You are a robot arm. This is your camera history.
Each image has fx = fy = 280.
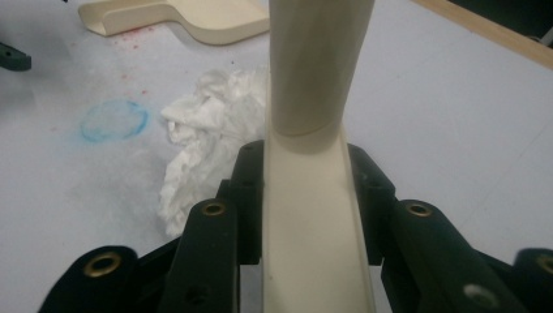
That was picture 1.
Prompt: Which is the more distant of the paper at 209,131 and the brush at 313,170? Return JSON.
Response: {"result": "paper"}

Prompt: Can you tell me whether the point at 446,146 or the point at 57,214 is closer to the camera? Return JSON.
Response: {"result": "point at 57,214"}

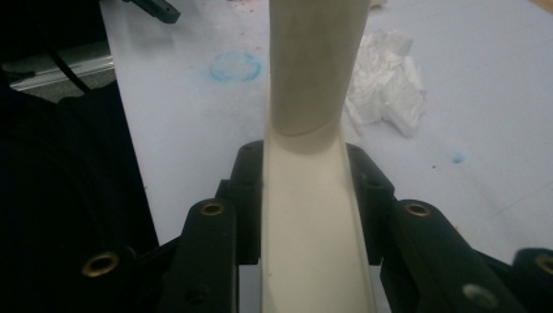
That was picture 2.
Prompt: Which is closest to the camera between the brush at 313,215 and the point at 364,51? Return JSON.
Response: {"result": "brush at 313,215"}

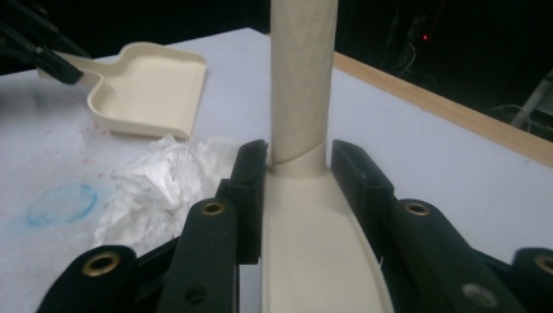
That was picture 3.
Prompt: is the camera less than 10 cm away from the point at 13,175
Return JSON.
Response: {"result": false}

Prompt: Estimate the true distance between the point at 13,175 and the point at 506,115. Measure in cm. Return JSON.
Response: {"result_cm": 177.4}

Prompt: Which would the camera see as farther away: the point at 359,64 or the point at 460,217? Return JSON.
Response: {"result": "point at 359,64"}

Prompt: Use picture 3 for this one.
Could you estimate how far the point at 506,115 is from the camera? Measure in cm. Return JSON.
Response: {"result_cm": 136.7}

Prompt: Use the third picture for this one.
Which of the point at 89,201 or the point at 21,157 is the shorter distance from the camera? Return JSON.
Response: {"result": "point at 89,201"}

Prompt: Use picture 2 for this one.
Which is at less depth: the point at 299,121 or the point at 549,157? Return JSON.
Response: {"result": "point at 299,121"}

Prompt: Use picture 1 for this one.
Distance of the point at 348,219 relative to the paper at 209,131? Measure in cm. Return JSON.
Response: {"result_cm": 15.5}

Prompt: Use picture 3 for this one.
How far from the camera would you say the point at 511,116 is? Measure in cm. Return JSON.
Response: {"result_cm": 134.7}

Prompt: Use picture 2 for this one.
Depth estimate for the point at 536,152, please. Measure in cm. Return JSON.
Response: {"result_cm": 23.0}

